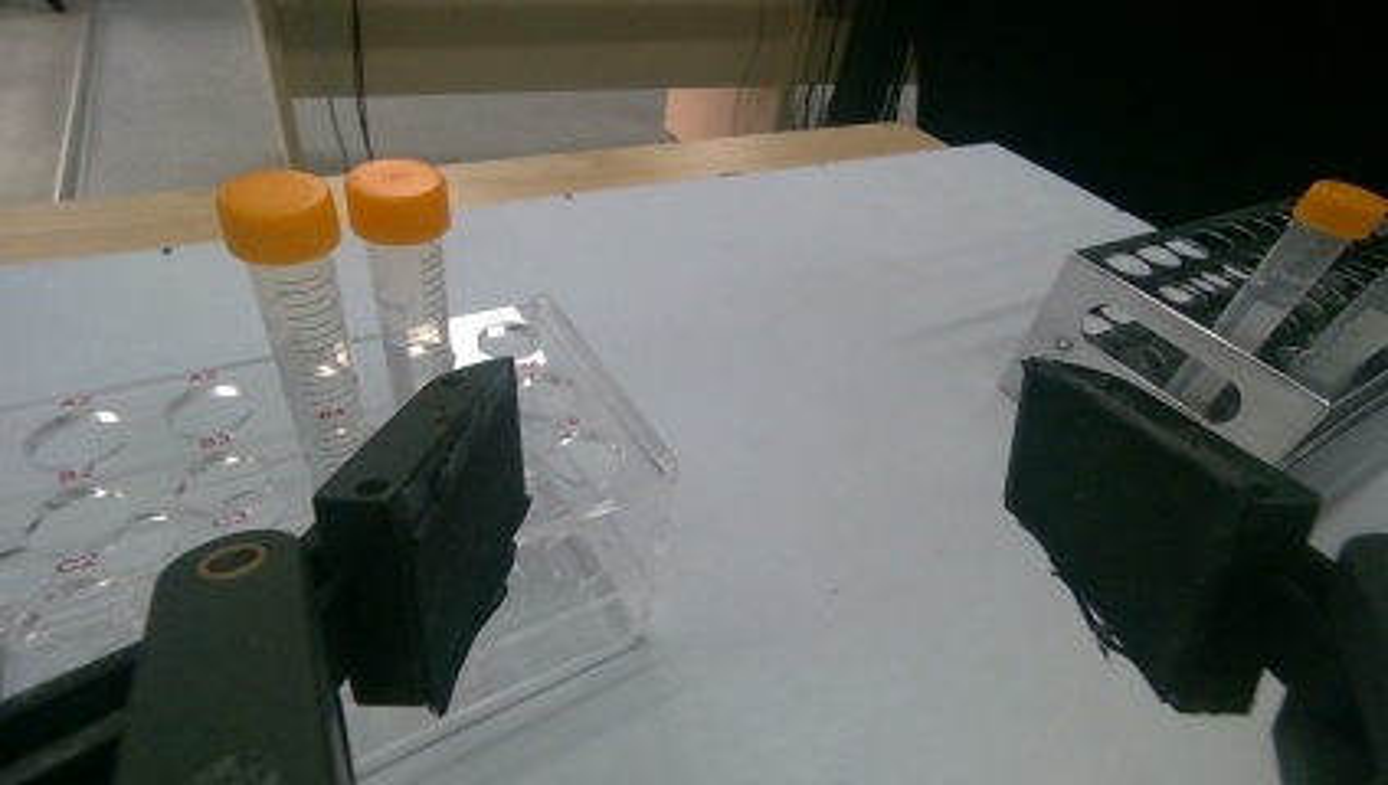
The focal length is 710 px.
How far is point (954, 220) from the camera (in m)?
0.477
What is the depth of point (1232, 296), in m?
0.281
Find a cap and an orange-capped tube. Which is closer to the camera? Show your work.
Cap: at (1337, 207), depth ≈ 22.0 cm
Orange-capped tube: at (397, 188), depth ≈ 14.9 cm
Comparison: 14.9 < 22.0
Closer: orange-capped tube
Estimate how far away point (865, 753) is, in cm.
19.5
